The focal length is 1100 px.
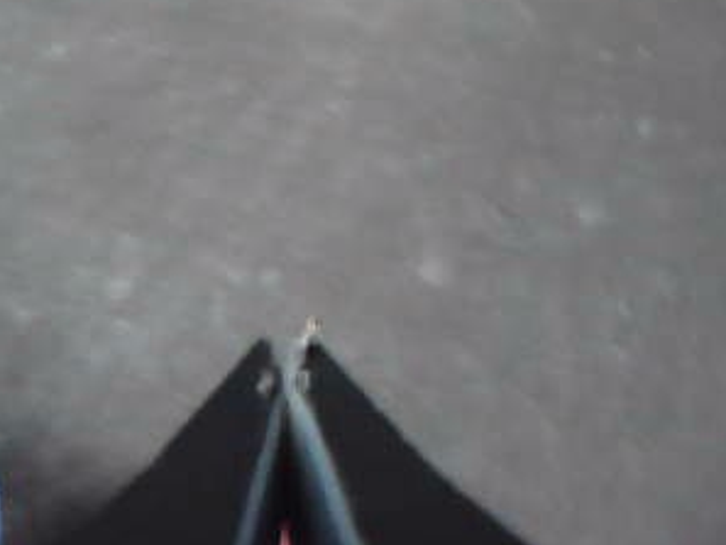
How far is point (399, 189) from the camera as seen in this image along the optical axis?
1.850ft

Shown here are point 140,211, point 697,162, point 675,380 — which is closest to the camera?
point 675,380

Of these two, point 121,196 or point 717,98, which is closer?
point 121,196

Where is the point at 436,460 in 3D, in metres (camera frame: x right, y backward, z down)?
(0.028, -0.443, 0.073)

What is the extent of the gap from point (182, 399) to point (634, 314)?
0.203 meters

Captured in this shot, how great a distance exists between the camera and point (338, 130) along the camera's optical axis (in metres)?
0.598

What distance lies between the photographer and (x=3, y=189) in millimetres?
556

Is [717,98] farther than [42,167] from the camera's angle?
Yes

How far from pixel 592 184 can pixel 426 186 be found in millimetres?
84

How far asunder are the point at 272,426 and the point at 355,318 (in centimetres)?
39.0

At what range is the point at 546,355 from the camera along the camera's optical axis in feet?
1.588

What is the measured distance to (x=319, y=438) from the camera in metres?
0.104

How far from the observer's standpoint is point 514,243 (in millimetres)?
536

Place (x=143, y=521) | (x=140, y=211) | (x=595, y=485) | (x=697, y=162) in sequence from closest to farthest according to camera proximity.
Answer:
(x=143, y=521) → (x=595, y=485) → (x=140, y=211) → (x=697, y=162)

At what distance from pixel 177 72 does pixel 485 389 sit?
0.285m

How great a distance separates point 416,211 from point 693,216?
13.4 cm

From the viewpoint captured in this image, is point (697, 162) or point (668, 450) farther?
point (697, 162)

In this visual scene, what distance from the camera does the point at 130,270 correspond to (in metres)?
0.515

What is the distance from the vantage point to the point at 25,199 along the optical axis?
550 mm

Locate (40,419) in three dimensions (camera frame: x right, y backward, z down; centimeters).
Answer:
(-13.2, -45.2, 6.0)

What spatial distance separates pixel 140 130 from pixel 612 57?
0.924ft

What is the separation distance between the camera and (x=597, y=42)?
668mm

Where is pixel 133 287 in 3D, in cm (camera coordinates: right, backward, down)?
(-10.6, -50.7, 0.7)
